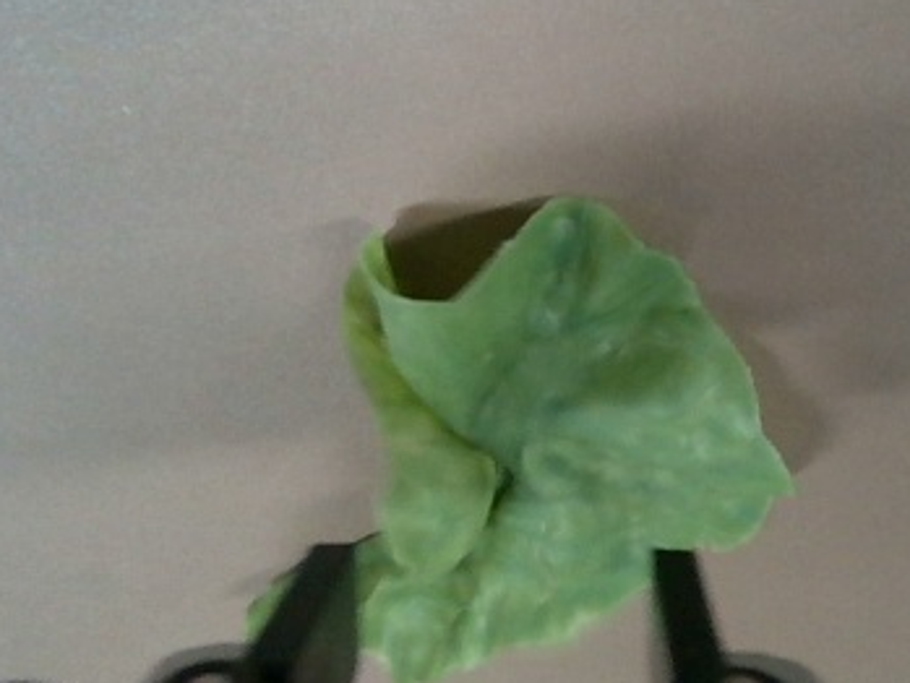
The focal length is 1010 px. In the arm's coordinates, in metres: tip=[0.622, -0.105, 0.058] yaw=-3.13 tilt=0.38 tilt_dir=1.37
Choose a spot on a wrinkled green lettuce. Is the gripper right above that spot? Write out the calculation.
Wrinkled green lettuce: pixel (567, 407)
Going straight down, the gripper lands at: (526, 495)
Gap right in the picture ≈ 0.008 m
Gap up in the picture ≈ 0.018 m
Picture right, in the arm's axes = (cos(yaw), sin(yaw)) = (cos(-3.13), sin(-3.13)) = (-1.000, -0.012)
Picture up, in the arm's axes = (-sin(yaw), cos(yaw)) = (0.012, -1.000)
Move = gap right × picture right + gap up × picture up = 0.008 × (-1.000, -0.012) + 0.018 × (0.012, -1.000) = (-0.008, -0.018) m
Goal = tip + move = (0.622, -0.105) + (-0.008, -0.018) = (0.614, -0.123) m
Distance to move = √((-0.008)² + (-0.018)²) = 0.01970 m
Lined up (within 0.02 m)? 0.01970 < 0.02, so yes
